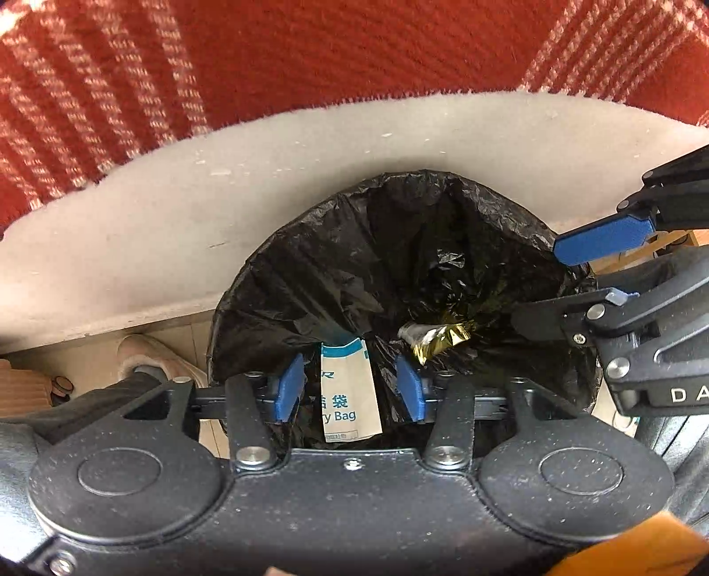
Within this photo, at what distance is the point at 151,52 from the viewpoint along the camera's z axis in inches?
2.49

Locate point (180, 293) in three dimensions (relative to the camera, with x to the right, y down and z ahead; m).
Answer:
(-0.259, 0.022, 0.450)

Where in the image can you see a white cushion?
[177, 213]

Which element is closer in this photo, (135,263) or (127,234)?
(127,234)

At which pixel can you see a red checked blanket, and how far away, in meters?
[310, 58], 0.088 meters

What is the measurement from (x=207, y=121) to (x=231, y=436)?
0.11 metres

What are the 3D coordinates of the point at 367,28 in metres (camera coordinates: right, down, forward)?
(0.004, -0.075, 0.078)

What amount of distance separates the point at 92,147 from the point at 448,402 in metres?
0.15

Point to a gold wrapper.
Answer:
(437, 339)

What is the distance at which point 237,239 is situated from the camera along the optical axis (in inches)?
13.06

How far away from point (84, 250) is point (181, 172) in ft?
0.54

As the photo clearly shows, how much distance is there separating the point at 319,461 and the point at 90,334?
0.68 meters

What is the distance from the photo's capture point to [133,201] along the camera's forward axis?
8.15 inches

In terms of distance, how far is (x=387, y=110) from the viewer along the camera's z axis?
0.18 m

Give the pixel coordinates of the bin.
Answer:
(310, 266)

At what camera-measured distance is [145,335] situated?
53.6cm

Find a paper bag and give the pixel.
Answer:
(348, 390)

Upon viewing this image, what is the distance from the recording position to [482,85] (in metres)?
0.12

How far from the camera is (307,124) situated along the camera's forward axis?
7.16 inches

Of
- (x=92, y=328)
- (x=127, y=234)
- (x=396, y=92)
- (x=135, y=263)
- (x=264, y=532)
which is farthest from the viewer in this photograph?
(x=92, y=328)

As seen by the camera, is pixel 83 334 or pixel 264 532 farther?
pixel 83 334

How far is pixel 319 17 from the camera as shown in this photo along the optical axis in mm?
71
